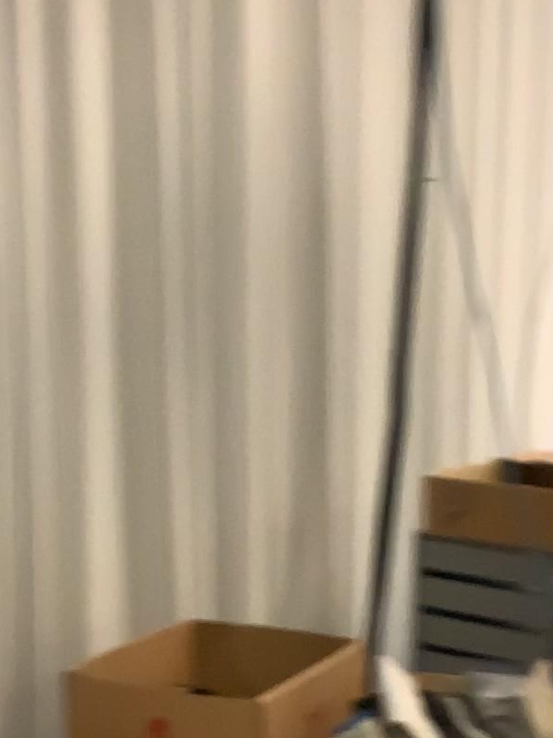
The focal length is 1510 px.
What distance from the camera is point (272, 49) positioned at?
249 centimetres

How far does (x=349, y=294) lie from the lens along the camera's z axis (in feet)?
8.86

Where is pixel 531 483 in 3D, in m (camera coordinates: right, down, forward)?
(0.40, 0.18, 2.37)

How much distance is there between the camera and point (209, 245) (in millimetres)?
2414

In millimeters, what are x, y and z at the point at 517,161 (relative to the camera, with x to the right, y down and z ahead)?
(519, -445, 3300)

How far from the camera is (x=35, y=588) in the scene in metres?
2.14

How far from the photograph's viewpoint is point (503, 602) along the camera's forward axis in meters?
2.35

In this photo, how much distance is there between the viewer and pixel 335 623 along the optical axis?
2.72 m

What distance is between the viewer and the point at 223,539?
2.47 meters

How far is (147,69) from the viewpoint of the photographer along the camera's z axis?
2255 millimetres

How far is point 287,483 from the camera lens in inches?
101
